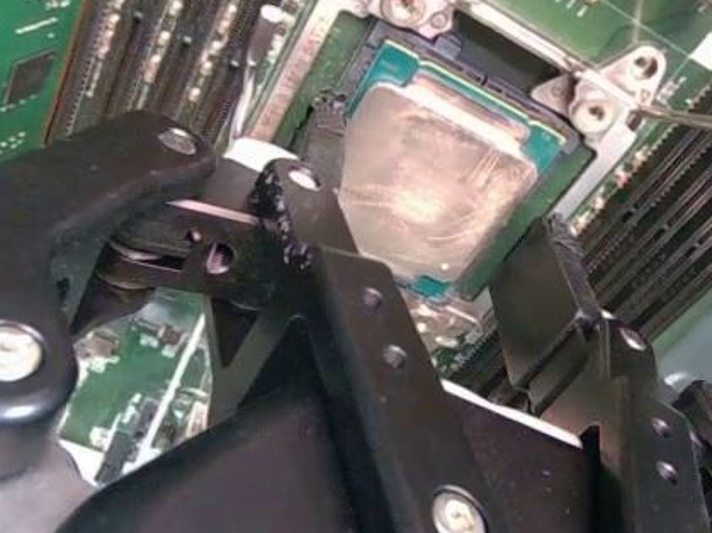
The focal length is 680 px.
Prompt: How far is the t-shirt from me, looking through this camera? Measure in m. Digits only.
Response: not found

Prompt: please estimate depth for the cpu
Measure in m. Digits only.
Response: 0.148

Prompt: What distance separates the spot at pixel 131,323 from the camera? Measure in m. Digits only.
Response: 0.191

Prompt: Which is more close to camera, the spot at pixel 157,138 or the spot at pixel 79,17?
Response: spot at pixel 157,138

